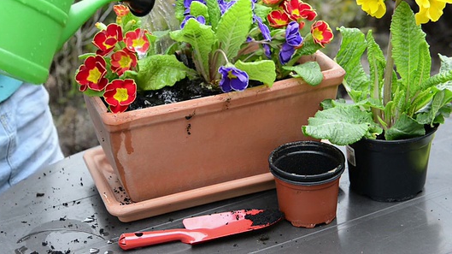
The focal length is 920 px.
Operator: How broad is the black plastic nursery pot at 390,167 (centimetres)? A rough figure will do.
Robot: About 11 cm.
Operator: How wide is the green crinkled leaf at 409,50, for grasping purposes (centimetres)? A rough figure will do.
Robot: About 5 cm.
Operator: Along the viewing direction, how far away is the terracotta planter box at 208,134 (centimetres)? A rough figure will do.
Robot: About 130 cm.
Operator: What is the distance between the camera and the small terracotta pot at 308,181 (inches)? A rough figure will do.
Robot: About 48 in.
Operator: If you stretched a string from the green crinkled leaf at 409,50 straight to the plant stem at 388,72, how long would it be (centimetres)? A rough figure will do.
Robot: About 4 cm.
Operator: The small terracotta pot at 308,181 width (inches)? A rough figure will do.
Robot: About 3 in.
